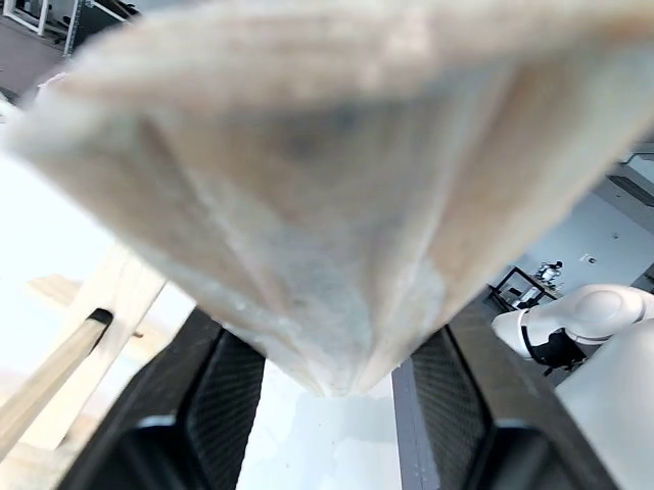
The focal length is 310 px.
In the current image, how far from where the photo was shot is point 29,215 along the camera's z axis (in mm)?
418

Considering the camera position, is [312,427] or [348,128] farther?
[312,427]

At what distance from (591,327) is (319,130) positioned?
14.85 inches

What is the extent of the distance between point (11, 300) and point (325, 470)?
1.199 feet

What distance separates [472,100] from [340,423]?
416 millimetres

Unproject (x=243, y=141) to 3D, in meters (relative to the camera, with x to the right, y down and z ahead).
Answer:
(-0.013, -0.018, 0.043)

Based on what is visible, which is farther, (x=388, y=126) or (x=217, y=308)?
(x=217, y=308)

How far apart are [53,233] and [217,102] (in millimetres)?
517

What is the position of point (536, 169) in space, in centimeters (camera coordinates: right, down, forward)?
(3.1, -1.5, 4.7)

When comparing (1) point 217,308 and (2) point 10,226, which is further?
(2) point 10,226

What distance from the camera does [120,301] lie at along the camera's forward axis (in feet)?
0.643

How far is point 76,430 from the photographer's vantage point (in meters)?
0.244

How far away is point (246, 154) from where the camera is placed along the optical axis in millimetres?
44

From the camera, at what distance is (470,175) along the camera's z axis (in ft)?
0.153

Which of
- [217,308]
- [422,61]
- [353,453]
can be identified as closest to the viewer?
[422,61]

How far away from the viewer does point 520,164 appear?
0.153ft

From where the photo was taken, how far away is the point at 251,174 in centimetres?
4.5

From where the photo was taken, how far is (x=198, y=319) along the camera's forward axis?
7.0 cm

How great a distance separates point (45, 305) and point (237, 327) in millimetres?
375

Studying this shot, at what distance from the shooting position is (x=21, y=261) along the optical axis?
35.2 cm

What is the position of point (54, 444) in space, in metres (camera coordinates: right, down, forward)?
(-0.208, 0.132, 0.227)

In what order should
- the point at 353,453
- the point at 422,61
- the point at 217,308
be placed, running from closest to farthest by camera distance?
the point at 422,61
the point at 217,308
the point at 353,453
